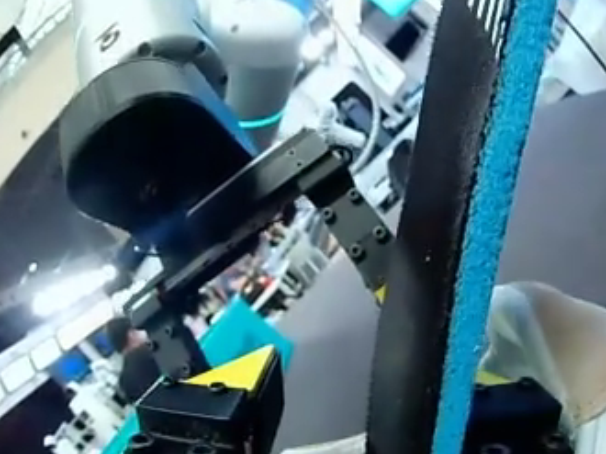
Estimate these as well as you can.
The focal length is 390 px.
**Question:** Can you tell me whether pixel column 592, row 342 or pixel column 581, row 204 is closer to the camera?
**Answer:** pixel column 592, row 342

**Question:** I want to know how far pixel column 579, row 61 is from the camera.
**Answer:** 146.0 cm

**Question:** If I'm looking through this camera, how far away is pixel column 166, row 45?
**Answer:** 19.6 cm

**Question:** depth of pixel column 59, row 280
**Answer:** 533.2 cm

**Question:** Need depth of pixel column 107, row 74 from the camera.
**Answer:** 12.4 cm

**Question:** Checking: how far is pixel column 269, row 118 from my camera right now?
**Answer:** 35.3 cm

